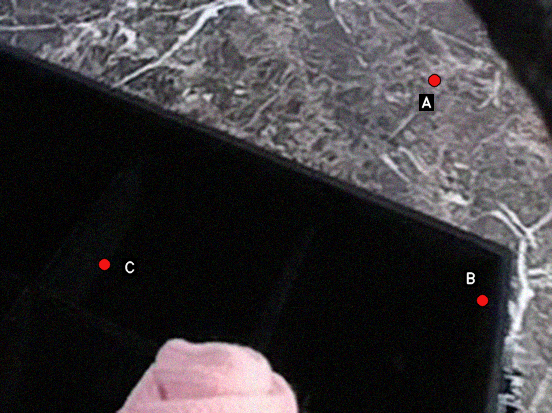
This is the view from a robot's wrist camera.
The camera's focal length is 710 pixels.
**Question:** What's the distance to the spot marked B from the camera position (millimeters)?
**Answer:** 267mm

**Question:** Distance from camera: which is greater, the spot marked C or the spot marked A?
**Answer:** The spot marked A

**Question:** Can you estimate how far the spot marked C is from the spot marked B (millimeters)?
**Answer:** 157mm

